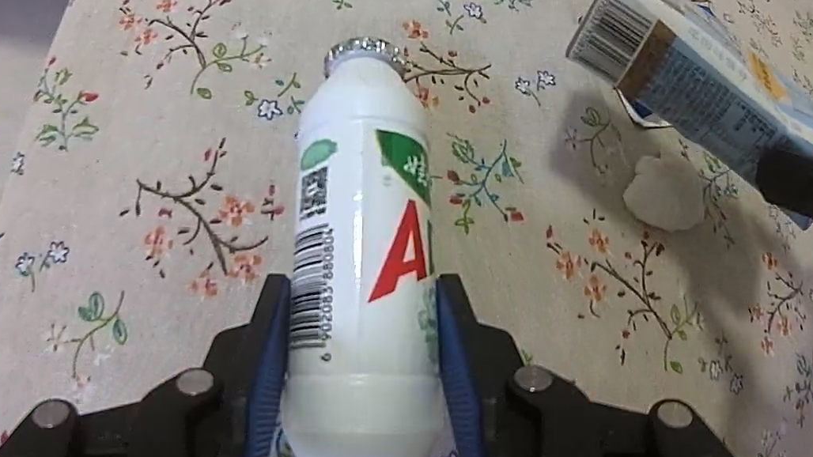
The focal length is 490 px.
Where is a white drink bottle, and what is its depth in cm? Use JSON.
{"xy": [361, 389], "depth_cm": 9.2}
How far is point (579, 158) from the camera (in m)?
0.192
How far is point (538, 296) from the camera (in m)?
0.162
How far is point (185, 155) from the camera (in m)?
0.170
